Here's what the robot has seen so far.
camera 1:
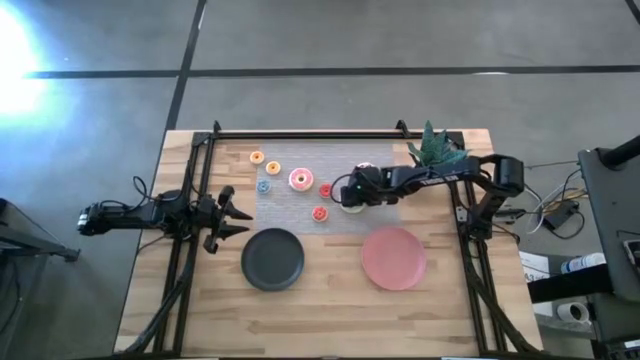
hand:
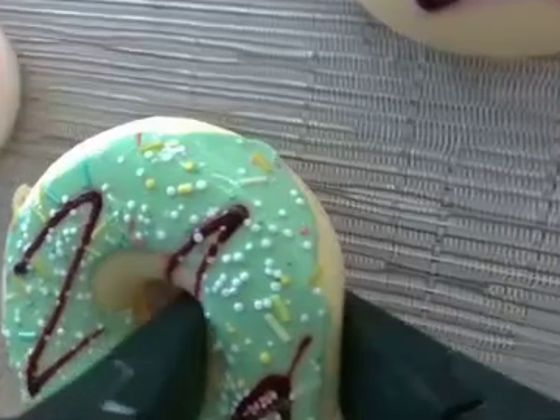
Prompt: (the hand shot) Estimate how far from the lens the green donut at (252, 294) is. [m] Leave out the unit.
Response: 0.092

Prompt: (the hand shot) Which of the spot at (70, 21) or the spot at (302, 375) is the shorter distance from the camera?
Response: spot at (302, 375)

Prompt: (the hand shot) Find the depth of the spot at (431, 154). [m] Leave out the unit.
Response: 0.126

